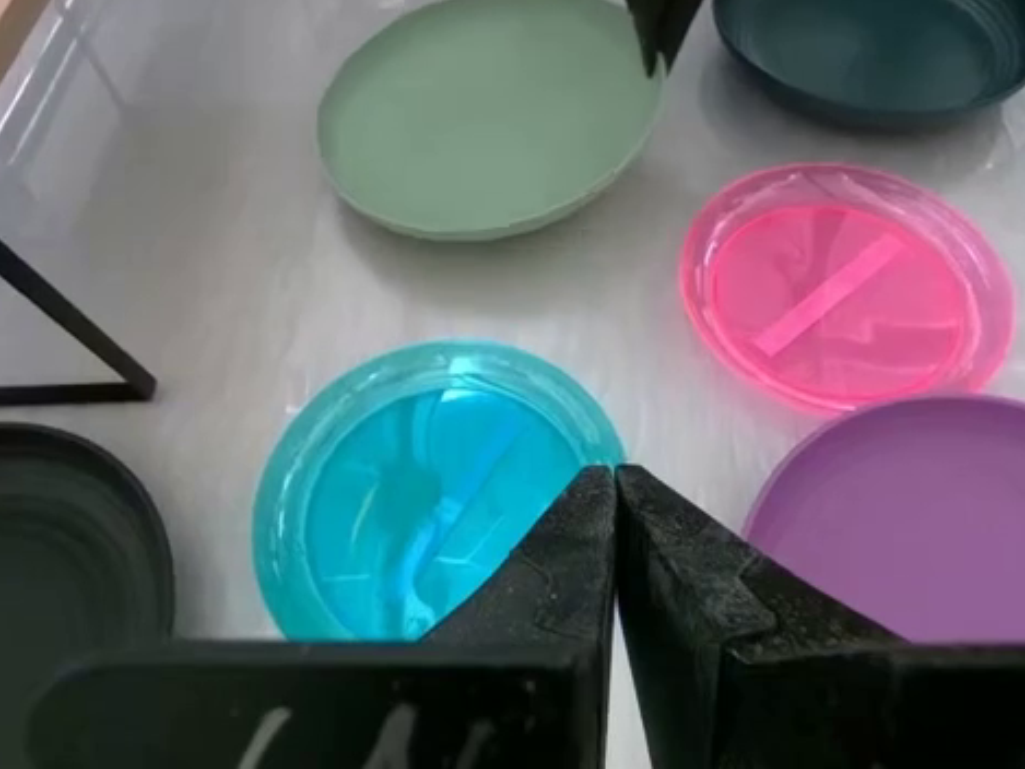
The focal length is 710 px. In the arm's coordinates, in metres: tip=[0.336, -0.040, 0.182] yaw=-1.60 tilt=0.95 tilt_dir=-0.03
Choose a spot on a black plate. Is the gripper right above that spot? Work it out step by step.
Black plate: pixel (7, 549)
Going straight down, the gripper lands at: (583, 712)
Offset right in the picture ≈ -0.239 m
Offset up in the picture ≈ 0.063 m
Picture right, in the arm's axes = (cos(yaw), sin(yaw)) = (cos(-1.60), sin(-1.60)) = (-0.029, -1.000)
Picture up, in the arm's axes = (-sin(yaw), cos(yaw)) = (1.000, -0.029)
Move = offset right × picture right + offset up × picture up = -0.239 × (-0.029, -1.000) + 0.063 × (1.000, -0.029) = (0.070, 0.237) m
New position = tip + move = (0.336, -0.040) + (0.070, 0.237) = (0.406, 0.197) m
Distance to move = √(0.070² + 0.237²) = 0.247 m
Lined up (within 0.02 m)? 0.247 ≥ 0.02, so no
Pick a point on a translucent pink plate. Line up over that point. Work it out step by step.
Translucent pink plate: pixel (846, 296)
Going straight down, the gripper lands at: (583, 712)
Offset right in the picture ≈ 0.138 m
Offset up in the picture ≈ 0.190 m
Picture right, in the arm's axes = (cos(yaw), sin(yaw)) = (cos(-1.60), sin(-1.60)) = (-0.029, -1.000)
Picture up, in the arm's axes = (-sin(yaw), cos(yaw)) = (1.000, -0.029)
Move = offset right × picture right + offset up × picture up = 0.138 × (-0.029, -1.000) + 0.190 × (1.000, -0.029) = (0.186, -0.144) m
New position = tip + move = (0.336, -0.040) + (0.186, -0.144) = (0.522, -0.184) m
Distance to move = √(0.186² + (-0.144)²) = 0.235 m
Lined up already (within 0.02 m)? 0.235 ≥ 0.02, so no
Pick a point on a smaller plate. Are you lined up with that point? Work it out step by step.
Smaller plate: pixel (436, 448)
Going straight down, the gripper lands at: (583, 712)
Offset right in the picture ≈ -0.062 m
Offset up in the picture ≈ 0.109 m
Picture right, in the arm's axes = (cos(yaw), sin(yaw)) = (cos(-1.60), sin(-1.60)) = (-0.029, -1.000)
Picture up, in the arm's axes = (-sin(yaw), cos(yaw)) = (1.000, -0.029)
Move = offset right × picture right + offset up × picture up = -0.062 × (-0.029, -1.000) + 0.109 × (1.000, -0.029) = (0.111, 0.059) m
New position = tip + move = (0.336, -0.040) + (0.111, 0.059) = (0.447, 0.019) m
Distance to move = √(0.111² + 0.059²) = 0.126 m
Lined up (within 0.02 m)? 0.126 ≥ 0.02, so no
